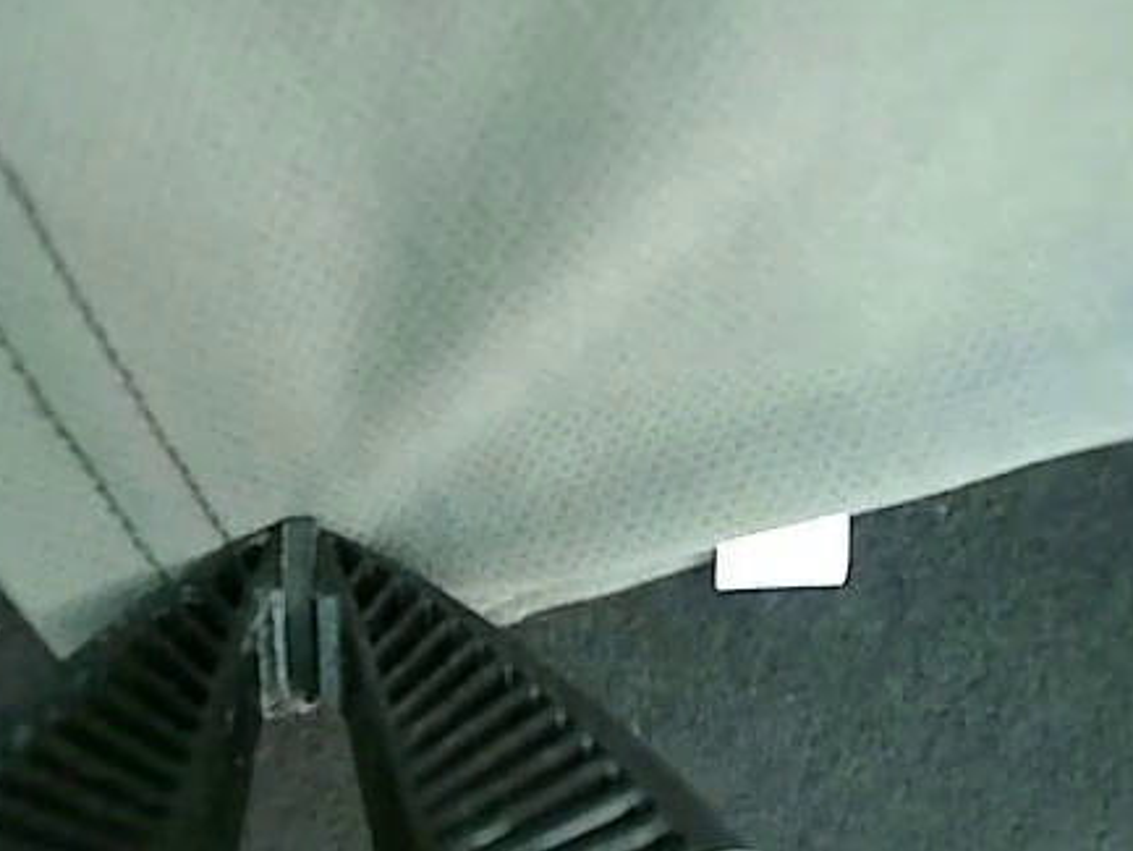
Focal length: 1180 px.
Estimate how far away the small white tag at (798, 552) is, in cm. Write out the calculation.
Real size ≈ 1.8 cm
Endpoints: (716, 556), (850, 550)
Apparent size = √((850 - 716)² + (556 - 550)²) = 134 px
Depth = focal length · real size / apparent size = 1180 · 1.8 / 134 = 15.9 cm
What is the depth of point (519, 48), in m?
0.138
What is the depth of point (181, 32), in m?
0.132
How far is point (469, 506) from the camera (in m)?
0.155
